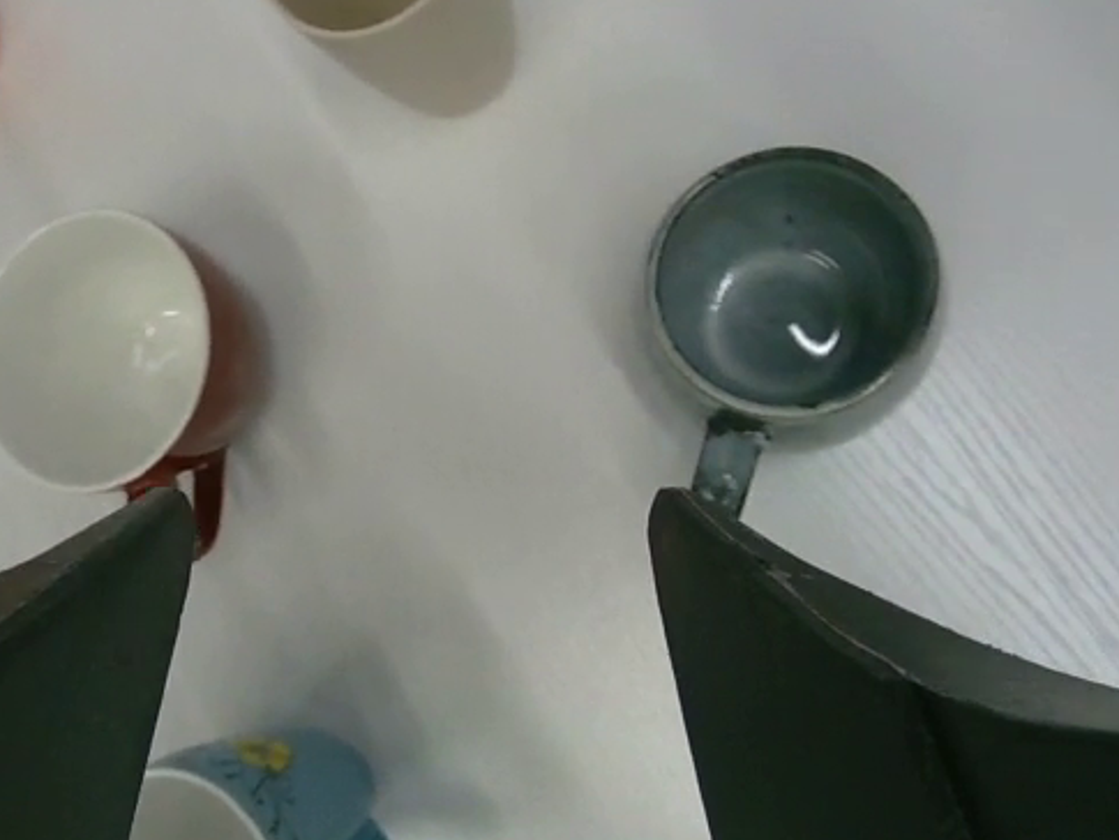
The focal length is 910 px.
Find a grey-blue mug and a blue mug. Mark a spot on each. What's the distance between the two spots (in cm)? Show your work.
Grey-blue mug: pixel (792, 271), depth ≈ 33.5 cm
Blue mug: pixel (252, 827), depth ≈ 27.9 cm
Offset across the image ≈ 26.1 cm
Depth offset = 33.5 - 27.9 = 5.6 cm
Straight-line distance = sqrt(offset across the image^2 + depth offset^2) = sqrt(26.1^2 + 5.6^2) = 26.7 cm
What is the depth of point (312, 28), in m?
0.296
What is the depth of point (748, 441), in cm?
27.0
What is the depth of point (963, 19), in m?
0.331
